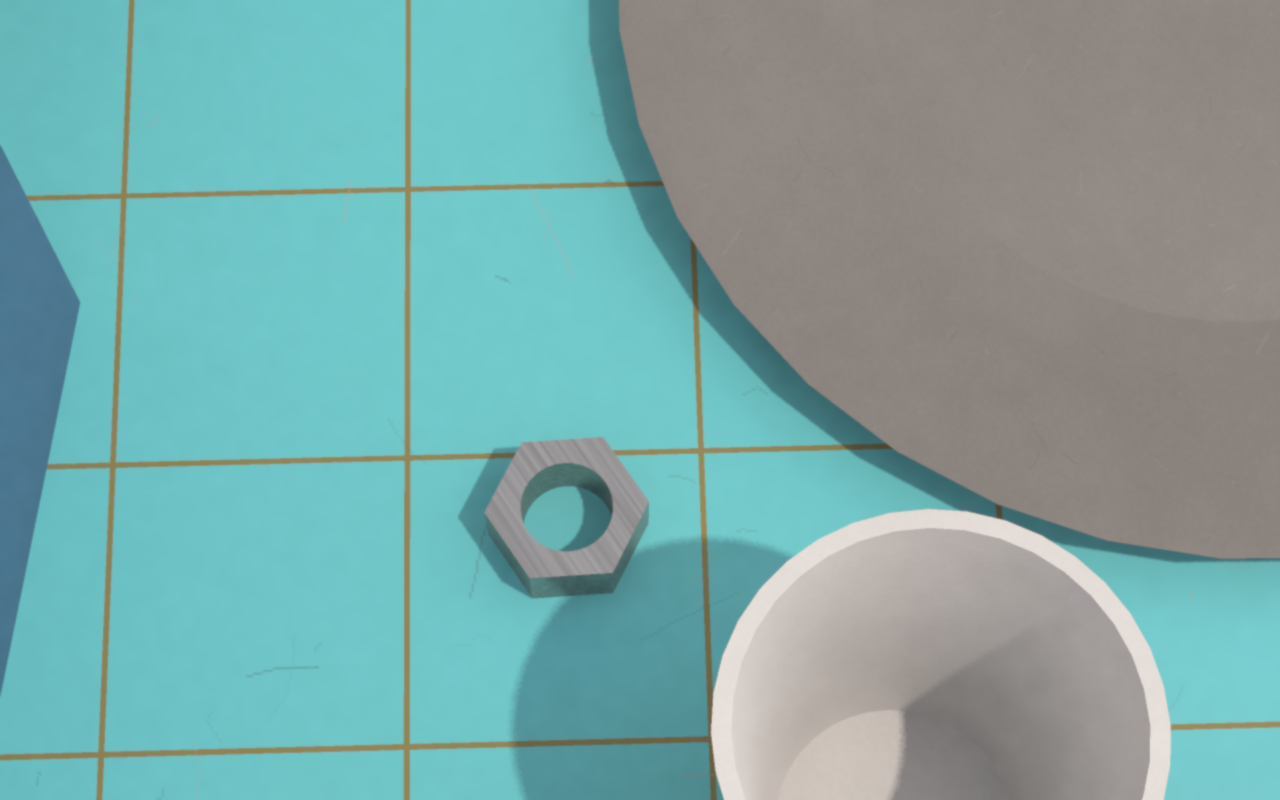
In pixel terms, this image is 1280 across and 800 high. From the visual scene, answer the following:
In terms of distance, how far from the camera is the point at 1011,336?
0.506 metres

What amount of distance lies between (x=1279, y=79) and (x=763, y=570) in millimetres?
141

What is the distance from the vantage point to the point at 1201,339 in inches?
20.09

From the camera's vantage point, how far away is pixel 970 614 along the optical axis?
1.462 ft

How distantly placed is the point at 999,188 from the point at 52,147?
183 millimetres

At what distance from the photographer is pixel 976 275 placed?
1.682 ft

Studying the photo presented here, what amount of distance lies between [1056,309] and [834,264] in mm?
43

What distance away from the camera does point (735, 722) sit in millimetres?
414

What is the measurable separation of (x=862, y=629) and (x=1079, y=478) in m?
0.064

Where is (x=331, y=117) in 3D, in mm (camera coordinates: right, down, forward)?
(-60, -55, 532)

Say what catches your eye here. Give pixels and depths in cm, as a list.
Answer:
- nut (551, 473): 49.7 cm

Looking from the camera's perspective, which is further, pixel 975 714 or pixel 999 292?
pixel 999 292

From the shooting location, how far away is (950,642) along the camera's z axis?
457 millimetres

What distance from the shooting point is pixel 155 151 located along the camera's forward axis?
0.529m

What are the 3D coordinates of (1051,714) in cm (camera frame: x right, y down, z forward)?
(6.8, 5.2, 45.1)

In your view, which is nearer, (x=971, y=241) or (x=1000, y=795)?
(x=1000, y=795)

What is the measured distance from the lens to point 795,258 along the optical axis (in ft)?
1.666
